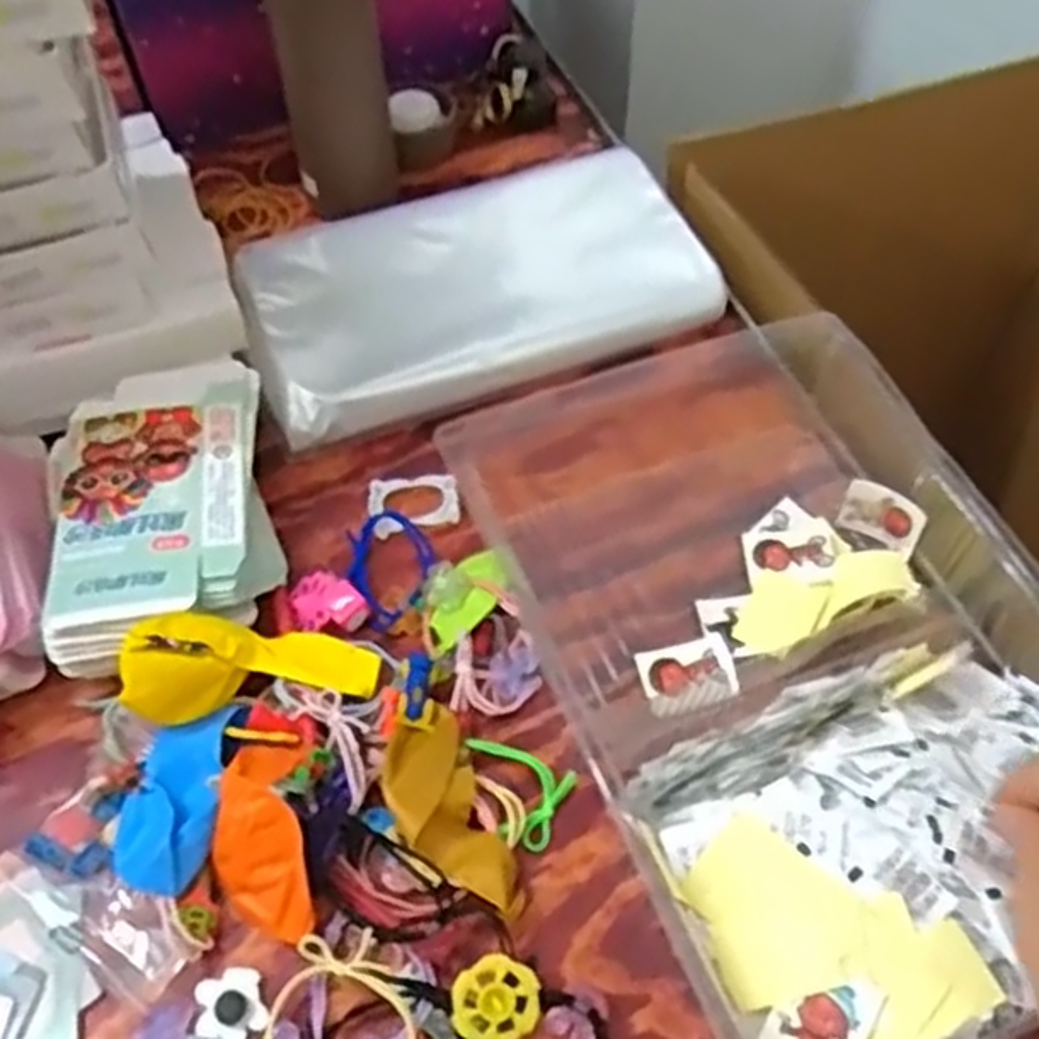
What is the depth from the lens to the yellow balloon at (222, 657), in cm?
46.9
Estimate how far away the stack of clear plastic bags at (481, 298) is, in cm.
61.5
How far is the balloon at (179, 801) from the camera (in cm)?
44.2
